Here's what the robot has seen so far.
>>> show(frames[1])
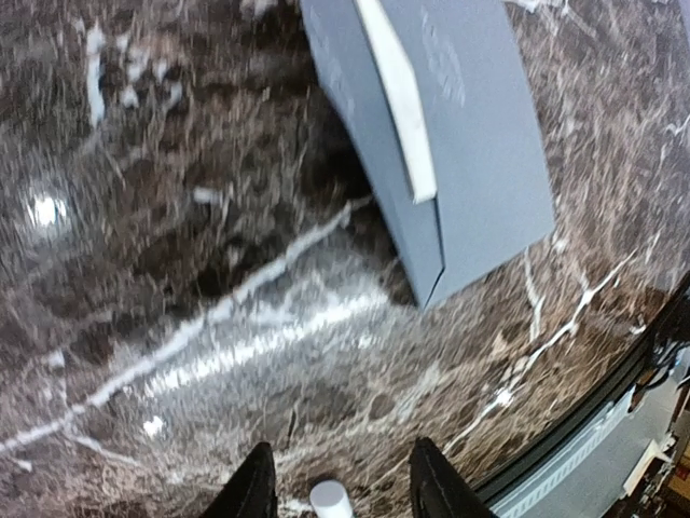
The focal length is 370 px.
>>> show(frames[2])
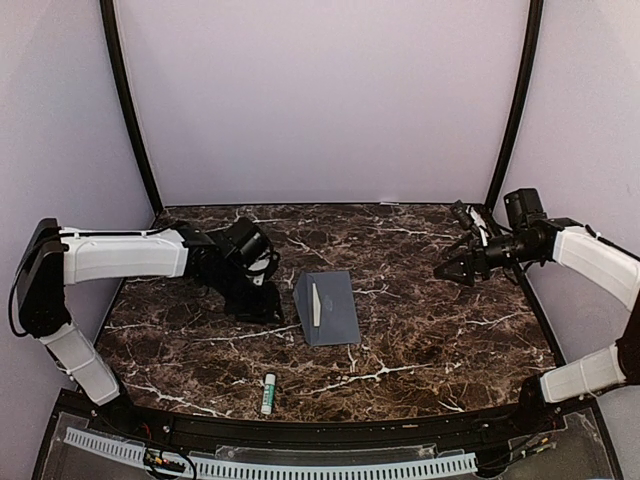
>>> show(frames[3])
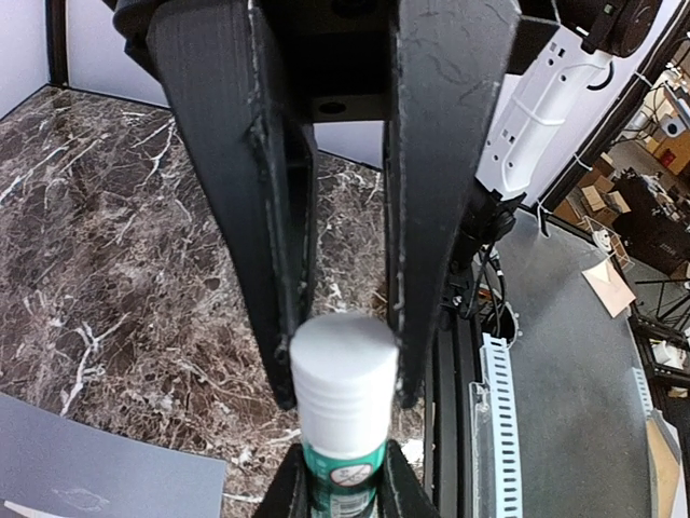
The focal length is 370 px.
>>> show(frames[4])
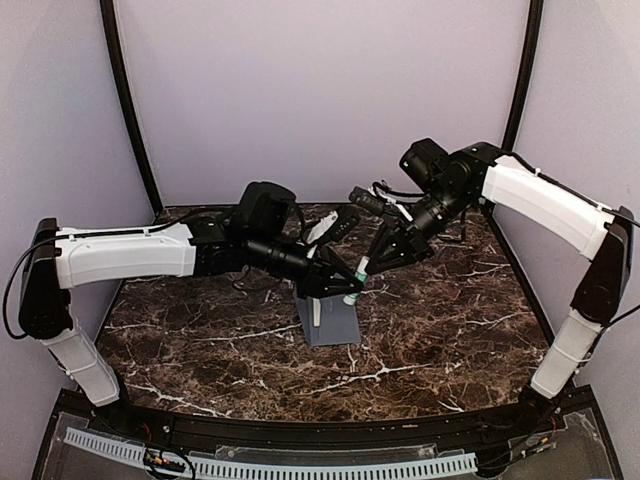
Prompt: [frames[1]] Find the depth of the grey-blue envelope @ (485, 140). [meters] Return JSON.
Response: {"result_m": 0.174}

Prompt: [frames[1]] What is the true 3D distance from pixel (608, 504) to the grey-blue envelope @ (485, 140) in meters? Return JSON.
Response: {"result_m": 0.773}

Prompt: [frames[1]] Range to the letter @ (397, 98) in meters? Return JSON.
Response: {"result_m": 0.150}

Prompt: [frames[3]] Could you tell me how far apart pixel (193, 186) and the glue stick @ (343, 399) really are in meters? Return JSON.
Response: {"result_m": 0.442}

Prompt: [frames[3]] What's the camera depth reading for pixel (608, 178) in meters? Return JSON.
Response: {"result_m": 2.795}

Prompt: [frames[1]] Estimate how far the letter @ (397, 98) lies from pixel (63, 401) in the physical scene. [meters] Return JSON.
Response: {"result_m": 0.200}

